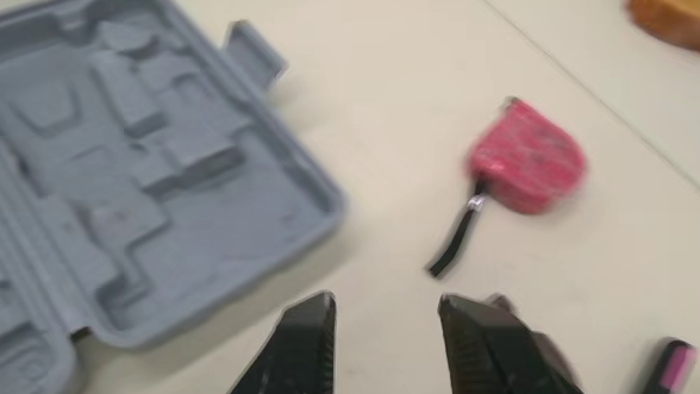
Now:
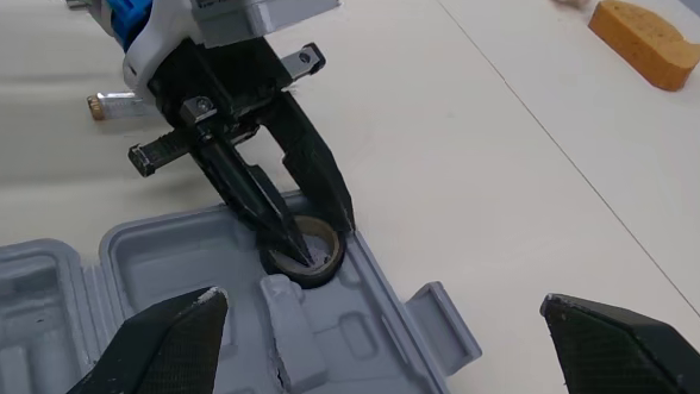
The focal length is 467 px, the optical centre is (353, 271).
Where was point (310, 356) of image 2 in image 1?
[144, 105]
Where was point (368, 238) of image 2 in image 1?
[199, 21]
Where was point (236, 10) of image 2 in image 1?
out of view
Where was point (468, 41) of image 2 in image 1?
out of view
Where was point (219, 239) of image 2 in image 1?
[51, 40]
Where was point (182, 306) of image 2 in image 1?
on the gripper
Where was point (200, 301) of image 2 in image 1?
on the gripper
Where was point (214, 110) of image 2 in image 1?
out of view
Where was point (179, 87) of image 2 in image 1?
out of view
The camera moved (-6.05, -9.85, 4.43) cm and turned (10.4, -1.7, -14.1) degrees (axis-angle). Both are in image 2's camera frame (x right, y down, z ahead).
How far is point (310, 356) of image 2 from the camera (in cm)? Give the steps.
Match in image 1: (144, 105)
Lens distortion: small
Corrected for the turn = (144, 105) rotated by (-10.4, 1.7, 14.1) degrees = (204, 156)
Disparity in y = 156 - 356 = -200 px
Pixels from centre = 156 - 271 = -115 px
Depth = (focal length * move down - pixels from centre * move ahead) / disparity = (467 * (-9.85) - (-115) * 4.43) / (-200) = (-4599.95 - (-509.45)) / (-200) = -4090.5 / (-200) = 20.5 cm
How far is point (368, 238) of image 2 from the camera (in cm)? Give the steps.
Match in image 1: (199, 21)
Lens distortion: small
Corrected for the turn = (199, 21) rotated by (-10.4, 1.7, 14.1) degrees = (275, 97)
Disparity in y = 97 - 238 = -141 px
Pixels from centre = 97 - 271 = -174 px
Depth = (focal length * move down - pixels from centre * move ahead) / disparity = (467 * (-9.85) - (-174) * 4.43) / (-141) = (-4599.95 - (-770.82)) / (-141) = -3829.13 / (-141) = 27.2 cm
